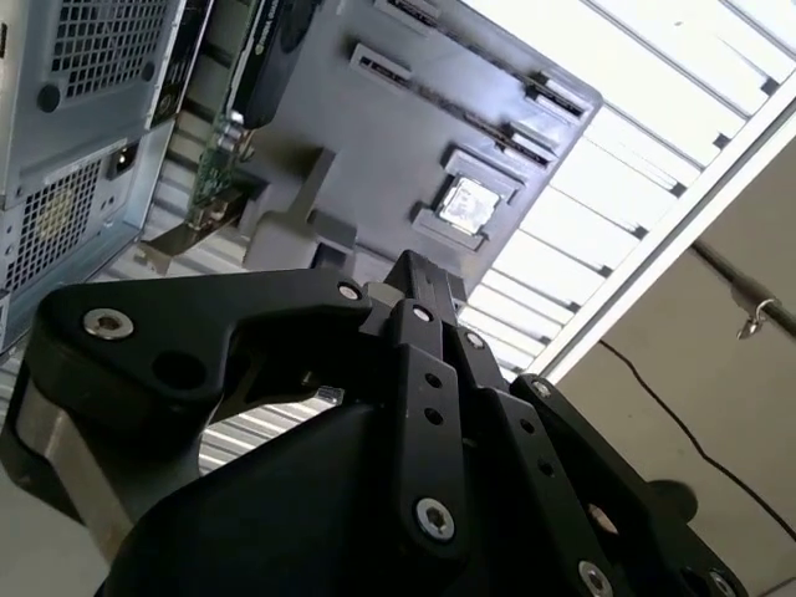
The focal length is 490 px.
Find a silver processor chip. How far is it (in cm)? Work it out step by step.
Pixel: (468, 204)
Edge pixels: (455, 227), (481, 184)
Span in pixels = √((481 - 455)² + (227 - 184)²) = 50 px
Actual span ≈ 3.5 cm
Depth = focal length × actual span / span in pixels = 490 × 3.5 / 50 = 34.3 cm
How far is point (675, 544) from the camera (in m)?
0.082
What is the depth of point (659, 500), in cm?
9.2
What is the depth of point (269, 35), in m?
0.236
